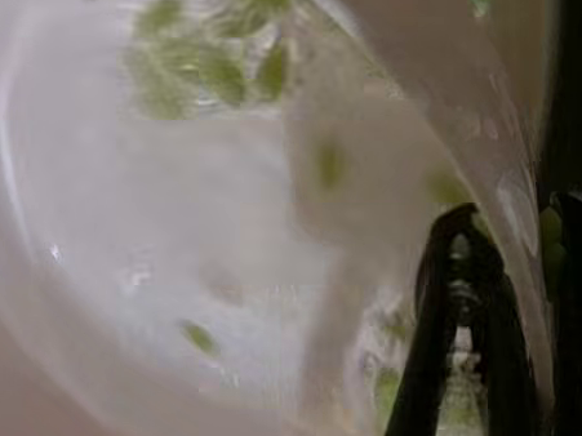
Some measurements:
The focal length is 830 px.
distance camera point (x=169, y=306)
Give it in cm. Roughly 21.0 centimeters.
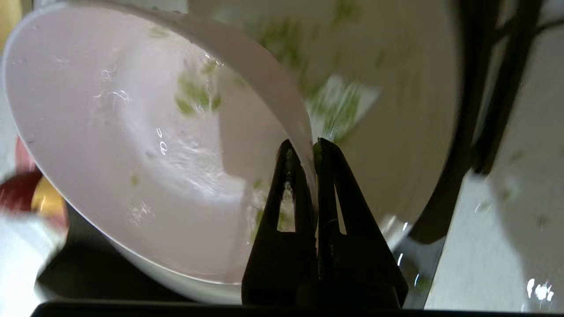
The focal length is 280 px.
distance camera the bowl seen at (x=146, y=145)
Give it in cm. Roughly 18.4 centimeters.
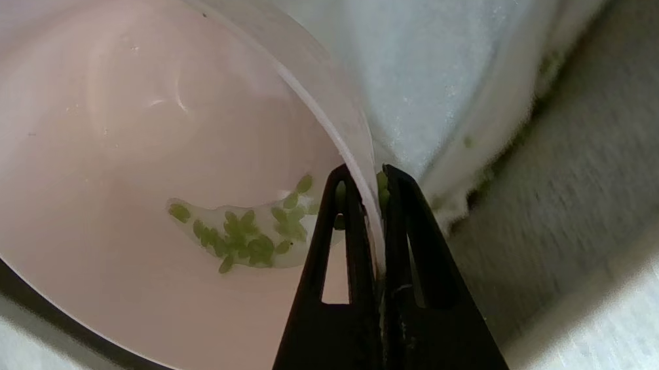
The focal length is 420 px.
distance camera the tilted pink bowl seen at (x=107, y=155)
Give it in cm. Roughly 19.1 centimeters.
